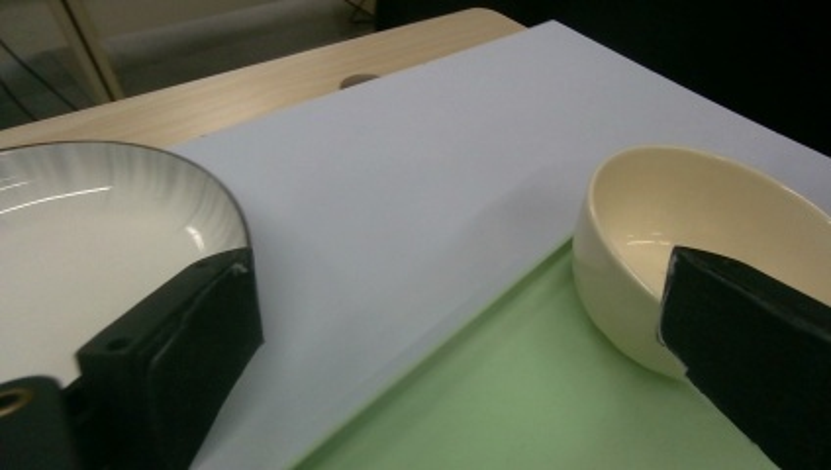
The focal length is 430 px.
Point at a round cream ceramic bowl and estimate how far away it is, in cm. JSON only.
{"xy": [673, 196], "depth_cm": 23.0}
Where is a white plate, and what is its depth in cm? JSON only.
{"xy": [116, 212], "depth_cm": 21.9}
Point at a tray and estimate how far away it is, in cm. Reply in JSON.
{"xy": [526, 396], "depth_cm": 18.9}
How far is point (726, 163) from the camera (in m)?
0.22
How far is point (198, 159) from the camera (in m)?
0.27
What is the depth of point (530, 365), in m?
0.20
